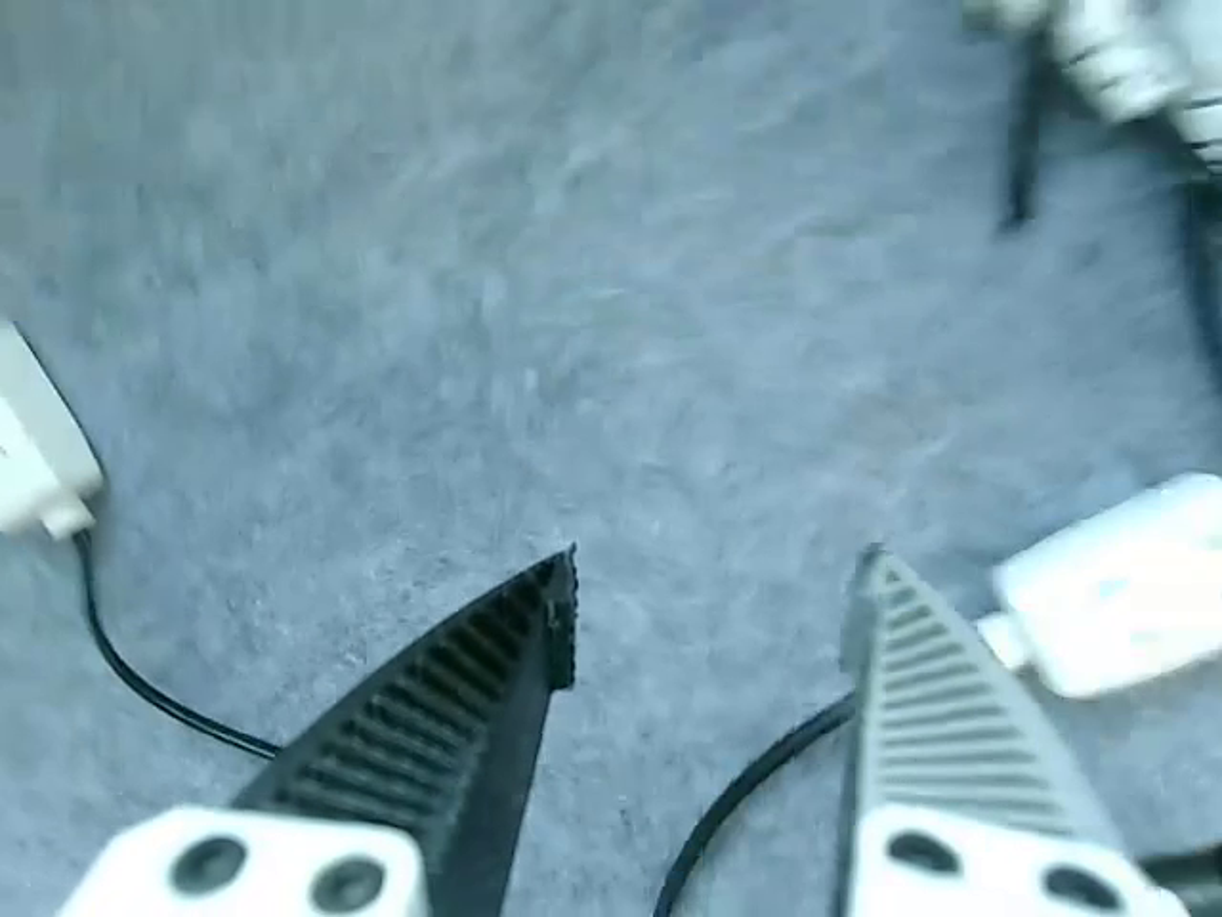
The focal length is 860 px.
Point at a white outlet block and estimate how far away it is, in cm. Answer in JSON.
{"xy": [1125, 583], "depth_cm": 17.2}
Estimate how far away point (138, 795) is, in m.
0.28
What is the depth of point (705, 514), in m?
0.21
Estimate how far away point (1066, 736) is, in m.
0.20
